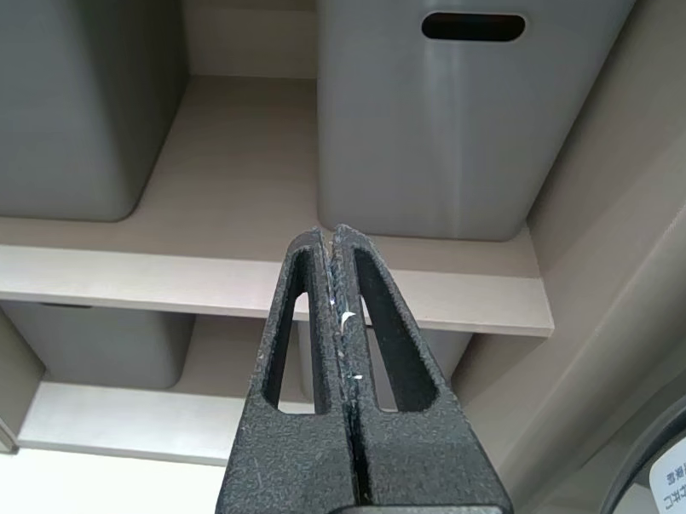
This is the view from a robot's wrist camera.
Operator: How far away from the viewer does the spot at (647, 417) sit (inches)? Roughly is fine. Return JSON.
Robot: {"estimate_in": 16}
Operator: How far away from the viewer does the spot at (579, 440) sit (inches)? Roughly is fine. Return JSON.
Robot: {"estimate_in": 23}
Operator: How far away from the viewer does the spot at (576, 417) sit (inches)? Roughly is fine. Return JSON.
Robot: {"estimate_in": 23}
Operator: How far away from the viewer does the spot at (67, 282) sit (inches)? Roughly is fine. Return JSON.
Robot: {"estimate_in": 22}
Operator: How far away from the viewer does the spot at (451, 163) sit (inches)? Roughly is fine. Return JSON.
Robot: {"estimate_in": 21}
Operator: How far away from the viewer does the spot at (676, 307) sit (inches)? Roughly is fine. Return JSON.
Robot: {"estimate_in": 17}
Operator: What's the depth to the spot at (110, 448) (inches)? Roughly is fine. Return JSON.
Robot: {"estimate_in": 32}
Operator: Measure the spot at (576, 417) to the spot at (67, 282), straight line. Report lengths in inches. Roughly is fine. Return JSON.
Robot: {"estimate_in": 21}
